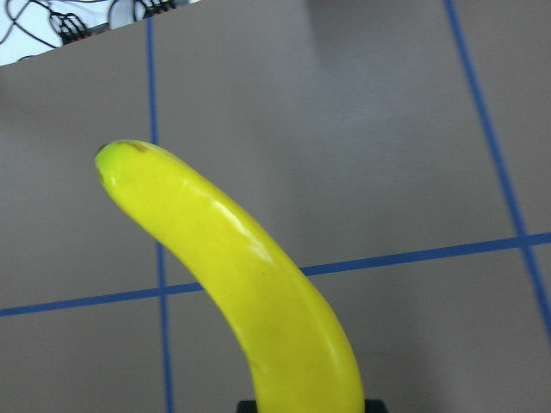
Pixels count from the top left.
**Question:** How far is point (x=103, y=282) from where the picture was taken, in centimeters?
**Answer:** Approx. 48.4 centimeters

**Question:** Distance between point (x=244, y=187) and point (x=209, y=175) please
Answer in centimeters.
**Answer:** Approx. 4.9 centimeters

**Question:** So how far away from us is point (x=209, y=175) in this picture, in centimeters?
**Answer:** Approx. 48.7 centimeters

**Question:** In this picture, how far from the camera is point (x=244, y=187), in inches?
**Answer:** Approx. 18.6 inches

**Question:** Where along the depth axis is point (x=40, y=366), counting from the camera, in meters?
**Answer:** Approx. 0.476 meters

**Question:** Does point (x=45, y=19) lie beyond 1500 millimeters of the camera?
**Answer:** Nope

